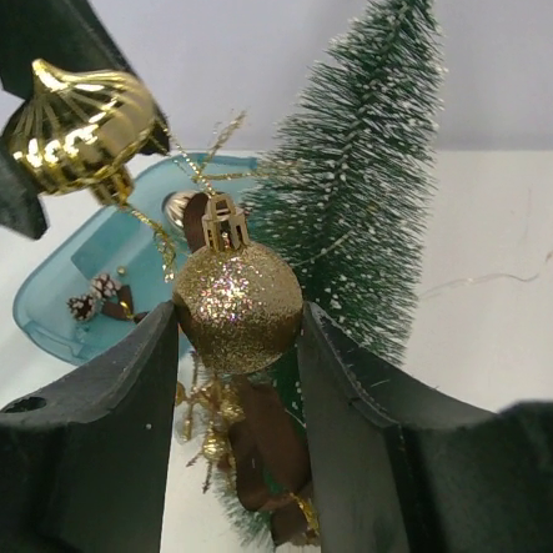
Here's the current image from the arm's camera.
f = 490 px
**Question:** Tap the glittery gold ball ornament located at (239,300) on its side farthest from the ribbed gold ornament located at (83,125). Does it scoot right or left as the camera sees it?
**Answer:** left

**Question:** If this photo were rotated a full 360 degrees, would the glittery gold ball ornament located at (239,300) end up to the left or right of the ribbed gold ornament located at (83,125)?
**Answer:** right

